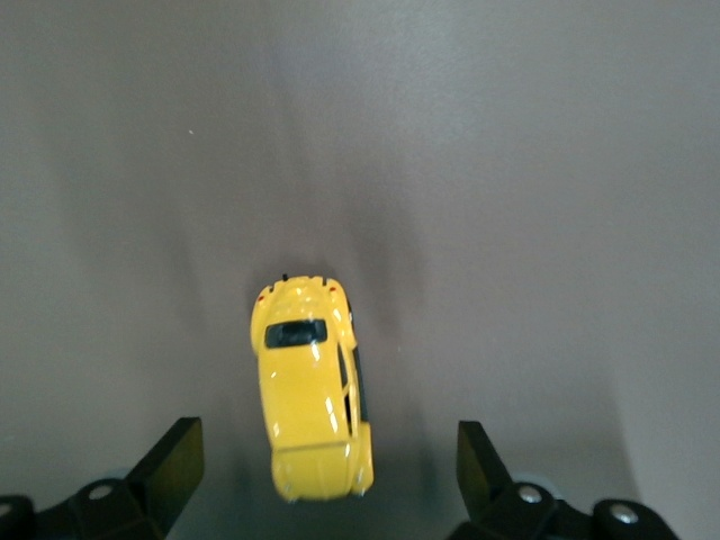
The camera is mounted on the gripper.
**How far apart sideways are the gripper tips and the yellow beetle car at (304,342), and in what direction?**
14 millimeters left.

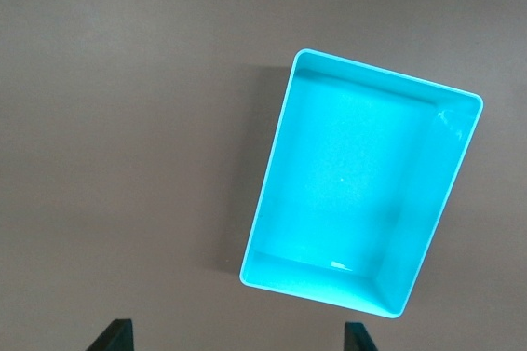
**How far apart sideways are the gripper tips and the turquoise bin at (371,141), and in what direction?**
176 millimeters right.

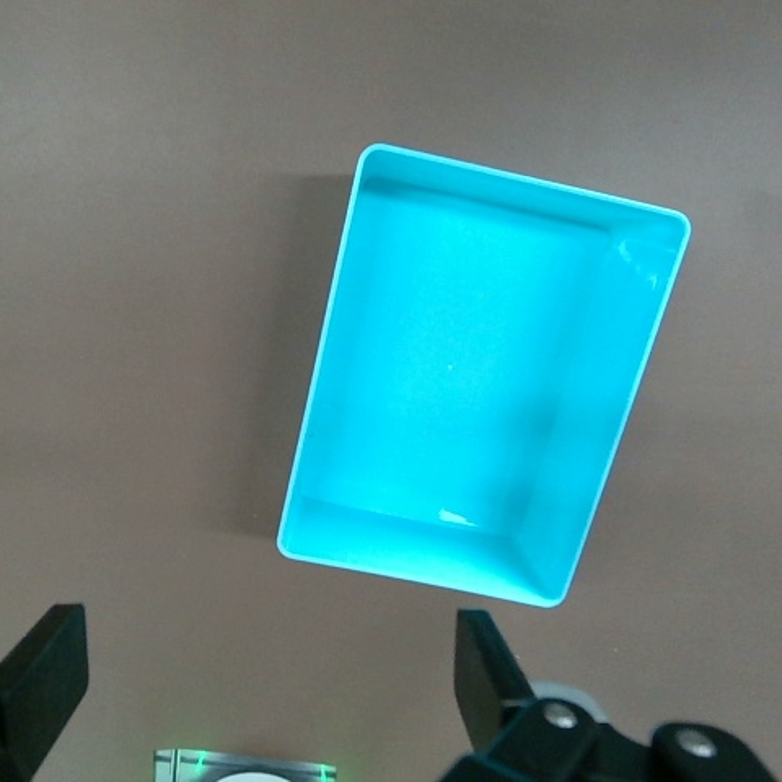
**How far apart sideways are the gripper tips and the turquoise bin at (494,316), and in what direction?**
169 millimeters right.

